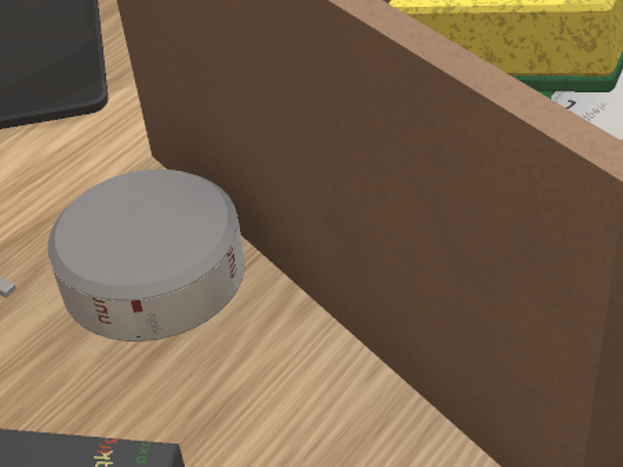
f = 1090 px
Distance between the sponge @ (534, 17) and pixel (11, 230) please
A rough figure will do. 0.29 meters
Quick sanity check: the sponge @ (534, 17) more than 0.6 meters out from the camera? no
Which has the larger distance to the camera, the phone @ (35, 50) or pixel (11, 230)? the phone @ (35, 50)
Pixel (153, 152) nearer to the lens than pixel (28, 416)? no
am i right that pixel (184, 164) is further from camera than the can @ (148, 255) yes
what is distance of pixel (201, 349) to the camera
A rough figure will do. 0.48 meters
Checking: how far is pixel (172, 237) from my camera right now? A rough figure will do. 0.48 meters
